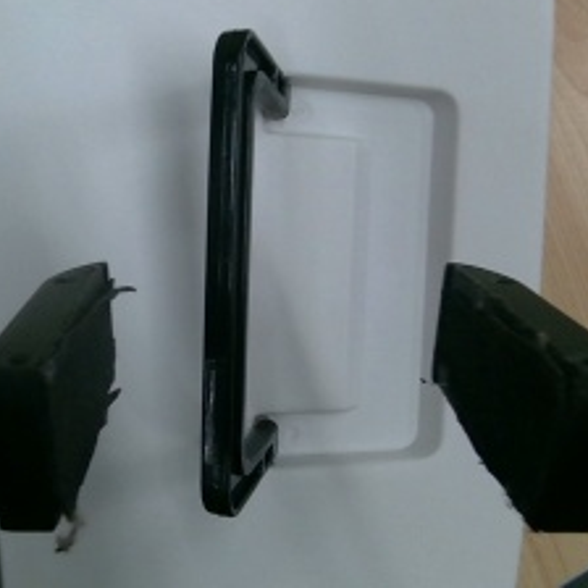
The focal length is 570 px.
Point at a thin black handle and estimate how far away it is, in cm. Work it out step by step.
Position in the image: (248, 80)
Edges: (235, 513), (253, 36)
Apparent size = √((253 - 235)² + (513 - 36)²) = 477 px
Real size ≈ 10.2 cm
Distance = focal length · real size / apparent size = 570 · 10.2 / 477 = 12.2 cm
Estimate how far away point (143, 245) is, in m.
0.152
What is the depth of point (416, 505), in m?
0.170
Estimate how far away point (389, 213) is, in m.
0.169
